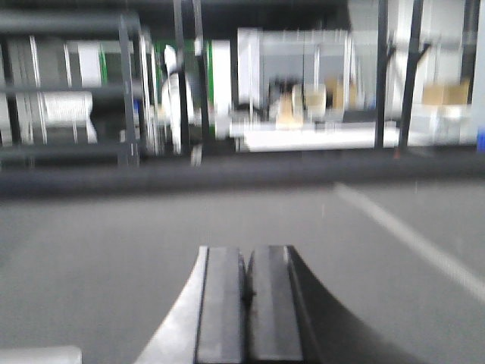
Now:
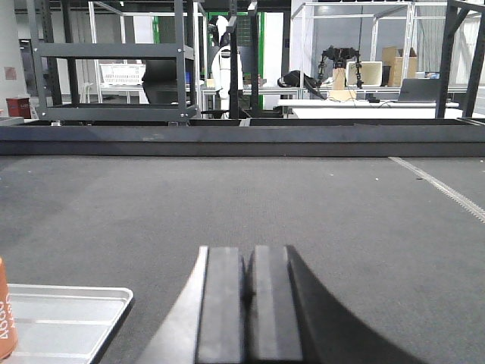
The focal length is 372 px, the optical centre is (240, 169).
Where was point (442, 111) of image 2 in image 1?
[380, 137]
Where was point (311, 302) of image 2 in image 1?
on the gripper
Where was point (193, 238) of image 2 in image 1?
[147, 286]
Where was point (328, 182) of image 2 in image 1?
[278, 216]
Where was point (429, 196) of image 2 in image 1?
[370, 224]
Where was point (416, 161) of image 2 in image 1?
[358, 189]
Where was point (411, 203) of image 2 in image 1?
[354, 233]
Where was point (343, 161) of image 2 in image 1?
[292, 193]
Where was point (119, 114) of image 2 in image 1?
[65, 153]
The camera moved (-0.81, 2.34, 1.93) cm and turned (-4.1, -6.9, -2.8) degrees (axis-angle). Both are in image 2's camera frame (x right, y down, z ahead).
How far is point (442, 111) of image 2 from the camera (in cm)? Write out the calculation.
Match in image 1: (380, 137)
Lens distortion: small
Without the rotation = (380, 137) rotated by (4.1, 6.9, 2.8) degrees = (438, 116)
Disparity in y = 116 - 111 = 5 px, too small to triangulate
Depth: about 181.0 cm
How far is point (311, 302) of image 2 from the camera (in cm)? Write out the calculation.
Match in image 1: it moves with the camera, so can't triangulate
Depth: about 8.3 cm
